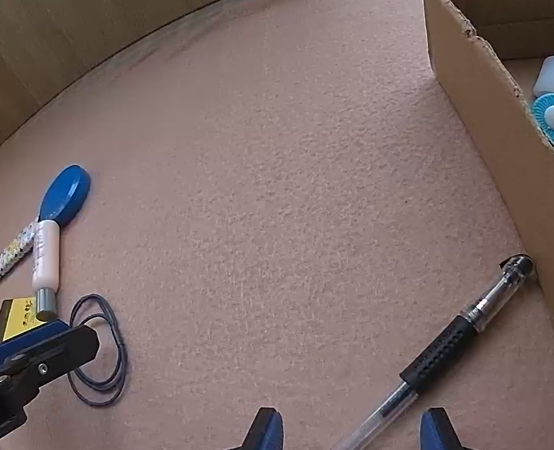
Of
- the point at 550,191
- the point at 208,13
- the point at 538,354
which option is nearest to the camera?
the point at 550,191

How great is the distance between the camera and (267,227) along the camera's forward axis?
0.17 metres

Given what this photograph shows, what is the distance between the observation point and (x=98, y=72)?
1.190 ft

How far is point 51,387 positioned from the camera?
0.18 metres

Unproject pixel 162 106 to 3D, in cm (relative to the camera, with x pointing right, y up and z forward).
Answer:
(-8.2, 8.7, 25.5)

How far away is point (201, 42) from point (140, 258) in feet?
0.63

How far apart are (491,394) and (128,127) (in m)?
0.27

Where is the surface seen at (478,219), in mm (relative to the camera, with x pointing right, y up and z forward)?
(76, 5, 132)

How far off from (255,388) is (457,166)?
12.1cm

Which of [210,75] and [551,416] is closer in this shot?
[551,416]

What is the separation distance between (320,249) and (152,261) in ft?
0.29

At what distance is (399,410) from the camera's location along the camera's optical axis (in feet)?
0.35

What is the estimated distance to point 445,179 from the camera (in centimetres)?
14.6

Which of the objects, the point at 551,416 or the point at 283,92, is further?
the point at 283,92

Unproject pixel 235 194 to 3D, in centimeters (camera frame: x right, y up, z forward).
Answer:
(-2.0, 1.5, 18.3)

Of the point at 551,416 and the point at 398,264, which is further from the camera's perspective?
the point at 398,264

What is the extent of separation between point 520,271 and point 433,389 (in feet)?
0.17

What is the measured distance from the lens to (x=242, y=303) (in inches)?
6.03

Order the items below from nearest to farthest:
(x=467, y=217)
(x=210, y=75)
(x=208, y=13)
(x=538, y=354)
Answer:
1. (x=538, y=354)
2. (x=467, y=217)
3. (x=210, y=75)
4. (x=208, y=13)

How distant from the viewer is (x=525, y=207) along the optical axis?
0.341ft

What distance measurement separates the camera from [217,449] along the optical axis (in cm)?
12.8

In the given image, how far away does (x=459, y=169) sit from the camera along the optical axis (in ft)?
0.48

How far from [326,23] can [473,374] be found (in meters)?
0.23
